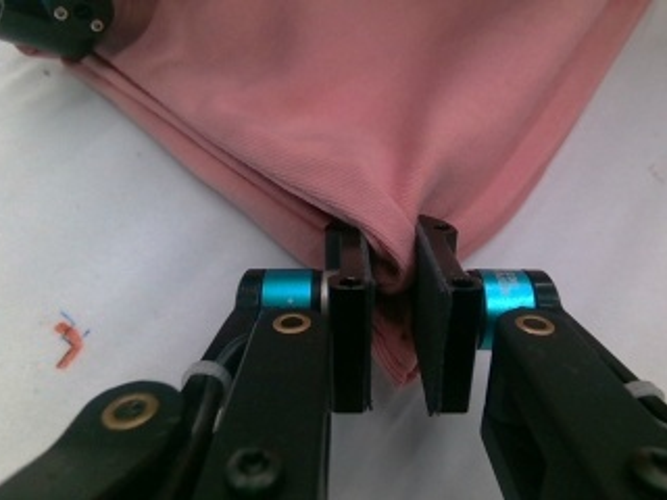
Question: I need the actual distance from point 113,188 to the bunched pink layers located at 374,107, not the on-screen one. I need it in meters. Number only.
Answer: 0.077

Question: Pick the farther one: point 547,82 or point 317,311.
Answer: point 547,82

Question: What's the camera depth reading for the bunched pink layers located at 374,107? I need it in meters. Number only.
Answer: 0.114

Question: Q: distance between point 138,228 and point 209,236? I need it in meters. Number only.
Answer: 0.020

Question: Find the depth of point 451,290. I need it in meters. Number only.
Answer: 0.073

Question: What is the direct line distance between point 547,82 and point 503,142? I need it in meters. Number only.
Answer: 0.030

